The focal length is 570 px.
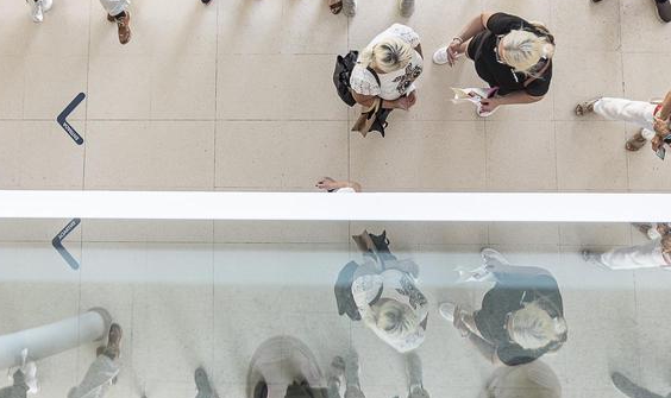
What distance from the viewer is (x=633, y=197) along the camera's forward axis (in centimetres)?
336

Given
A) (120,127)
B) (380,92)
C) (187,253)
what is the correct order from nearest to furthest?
(187,253) → (380,92) → (120,127)

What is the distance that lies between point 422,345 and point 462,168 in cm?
254

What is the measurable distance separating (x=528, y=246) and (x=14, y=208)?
2.47 metres

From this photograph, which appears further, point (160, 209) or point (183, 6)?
point (183, 6)

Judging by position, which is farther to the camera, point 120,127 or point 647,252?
point 120,127

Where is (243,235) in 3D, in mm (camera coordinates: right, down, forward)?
(-438, 167, 2564)

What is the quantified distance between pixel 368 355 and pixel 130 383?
77cm

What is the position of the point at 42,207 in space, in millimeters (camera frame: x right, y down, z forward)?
(-1555, 43, 2735)

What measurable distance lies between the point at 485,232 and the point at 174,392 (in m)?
1.69

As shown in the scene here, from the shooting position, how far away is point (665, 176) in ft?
15.2

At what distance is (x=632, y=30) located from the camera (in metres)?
4.72

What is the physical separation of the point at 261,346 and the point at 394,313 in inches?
20.8

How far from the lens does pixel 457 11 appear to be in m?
4.52

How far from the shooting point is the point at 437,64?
444cm

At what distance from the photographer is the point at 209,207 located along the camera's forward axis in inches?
110

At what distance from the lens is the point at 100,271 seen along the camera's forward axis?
2154mm

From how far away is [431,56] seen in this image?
4.46 meters

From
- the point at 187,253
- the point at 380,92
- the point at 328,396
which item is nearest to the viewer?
the point at 328,396

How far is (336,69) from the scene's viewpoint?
12.8ft

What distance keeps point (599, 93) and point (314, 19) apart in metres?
2.04

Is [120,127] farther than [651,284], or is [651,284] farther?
[120,127]

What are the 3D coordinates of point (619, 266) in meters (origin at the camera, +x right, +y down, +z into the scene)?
(1.04, 0.26, 2.59)
